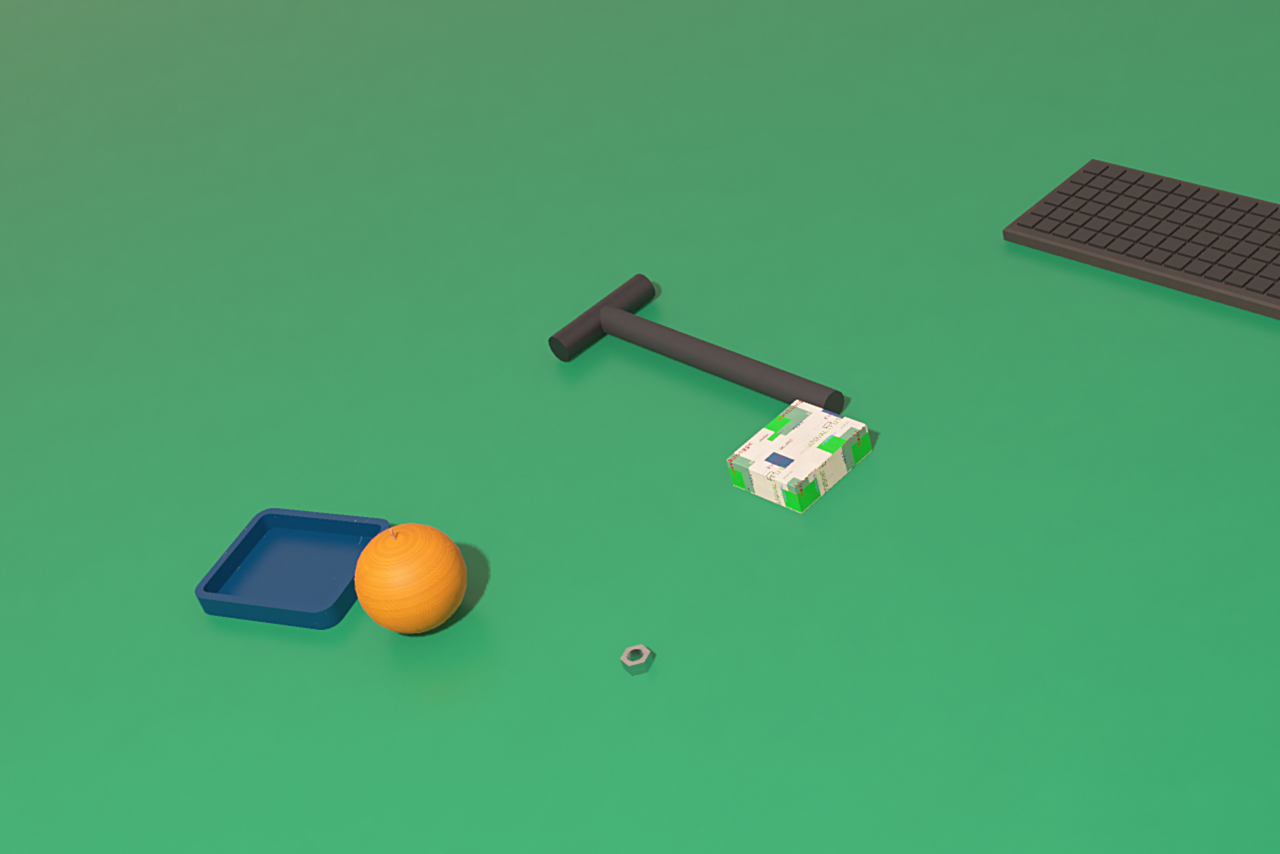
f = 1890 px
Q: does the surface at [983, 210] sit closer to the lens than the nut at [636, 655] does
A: no
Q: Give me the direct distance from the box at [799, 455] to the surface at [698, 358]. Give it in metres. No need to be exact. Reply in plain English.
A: From the box at [799, 455] to the surface at [698, 358] it is 0.2 metres.
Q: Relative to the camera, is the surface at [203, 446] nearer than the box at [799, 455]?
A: no
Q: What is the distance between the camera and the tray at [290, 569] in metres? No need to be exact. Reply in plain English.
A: Along the camera's viewing axis, the tray at [290, 569] is 1.5 metres out.
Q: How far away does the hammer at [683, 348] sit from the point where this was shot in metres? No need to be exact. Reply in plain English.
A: The distance from the camera to the hammer at [683, 348] is 1.6 metres.
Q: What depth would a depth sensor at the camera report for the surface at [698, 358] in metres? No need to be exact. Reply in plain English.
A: Looking through the camera, the surface at [698, 358] is about 1.6 metres away.
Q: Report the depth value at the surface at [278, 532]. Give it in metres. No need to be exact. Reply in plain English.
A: The camera depth at the surface at [278, 532] is 1.6 metres.
